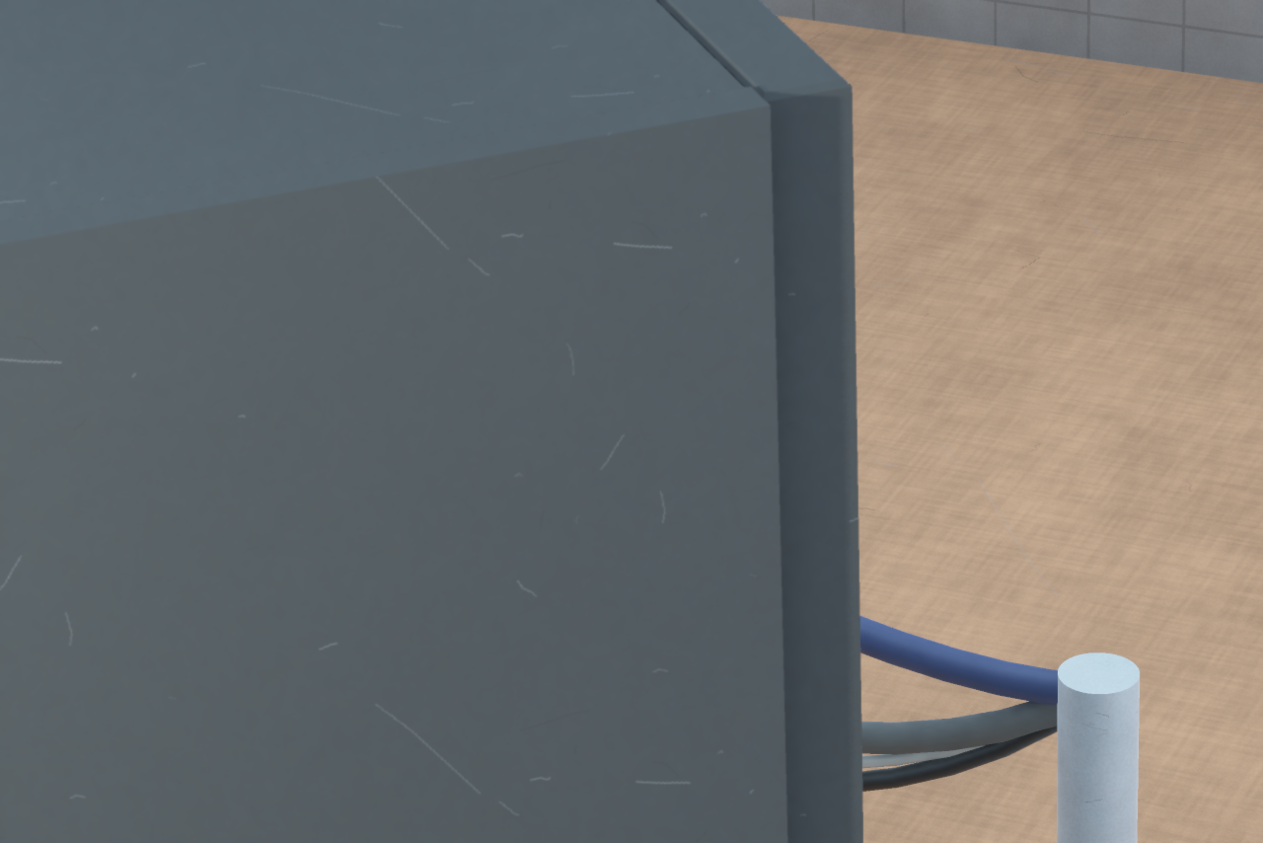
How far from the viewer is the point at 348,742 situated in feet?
2.25

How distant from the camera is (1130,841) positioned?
1.12 metres

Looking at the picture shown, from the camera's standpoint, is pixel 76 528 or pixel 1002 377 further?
pixel 1002 377

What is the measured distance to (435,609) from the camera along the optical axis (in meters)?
0.68

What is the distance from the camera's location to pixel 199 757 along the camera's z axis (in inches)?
26.65

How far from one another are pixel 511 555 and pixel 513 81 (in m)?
0.07

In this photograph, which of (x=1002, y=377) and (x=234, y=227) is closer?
(x=234, y=227)

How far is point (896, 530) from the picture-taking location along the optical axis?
5.168ft

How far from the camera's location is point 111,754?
67.2 cm

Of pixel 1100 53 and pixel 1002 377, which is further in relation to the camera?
pixel 1100 53

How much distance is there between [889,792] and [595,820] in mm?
728

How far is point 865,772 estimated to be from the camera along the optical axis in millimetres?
1156

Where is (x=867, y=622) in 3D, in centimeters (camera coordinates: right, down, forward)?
(5.7, 4.9, 113.6)

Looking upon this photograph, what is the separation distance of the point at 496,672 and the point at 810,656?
0.05 metres

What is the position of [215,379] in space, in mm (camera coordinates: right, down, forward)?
(-58, -6, 652)

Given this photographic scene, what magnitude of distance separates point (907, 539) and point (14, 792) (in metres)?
0.92

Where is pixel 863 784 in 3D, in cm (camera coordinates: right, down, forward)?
(5.7, 8.9, 115.5)

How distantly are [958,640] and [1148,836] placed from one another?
0.427 ft

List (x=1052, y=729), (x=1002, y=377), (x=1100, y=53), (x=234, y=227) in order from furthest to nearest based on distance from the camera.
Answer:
(x=1100, y=53) > (x=1002, y=377) > (x=1052, y=729) > (x=234, y=227)

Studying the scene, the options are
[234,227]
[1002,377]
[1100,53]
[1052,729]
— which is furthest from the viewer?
[1100,53]

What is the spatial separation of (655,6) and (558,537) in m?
0.08

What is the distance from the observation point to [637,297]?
2.198 ft

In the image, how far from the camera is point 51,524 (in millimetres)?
653
